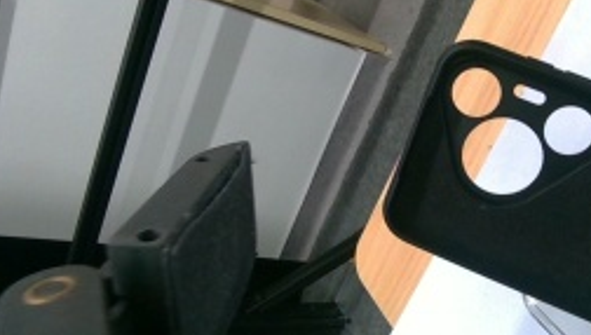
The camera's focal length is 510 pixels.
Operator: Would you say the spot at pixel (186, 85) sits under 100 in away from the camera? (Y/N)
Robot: Y
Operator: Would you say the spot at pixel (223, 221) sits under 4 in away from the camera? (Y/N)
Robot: Y
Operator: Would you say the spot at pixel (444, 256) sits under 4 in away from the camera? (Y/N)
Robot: N
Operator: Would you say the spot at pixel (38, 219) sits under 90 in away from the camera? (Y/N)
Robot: Y
